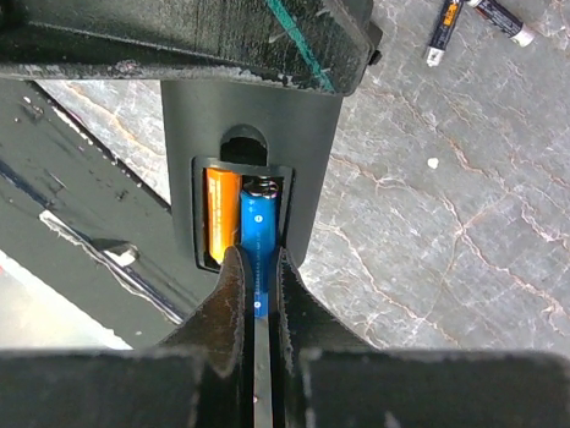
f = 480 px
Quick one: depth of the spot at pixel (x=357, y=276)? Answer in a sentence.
The spot at pixel (x=357, y=276) appears at a camera distance of 13.7 inches.
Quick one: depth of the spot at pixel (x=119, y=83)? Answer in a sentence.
The spot at pixel (x=119, y=83) appears at a camera distance of 11.0 inches.
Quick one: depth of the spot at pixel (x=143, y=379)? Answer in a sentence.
The spot at pixel (x=143, y=379) appears at a camera distance of 1.5 inches.
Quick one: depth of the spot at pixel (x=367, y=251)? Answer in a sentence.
The spot at pixel (x=367, y=251) appears at a camera distance of 13.3 inches.
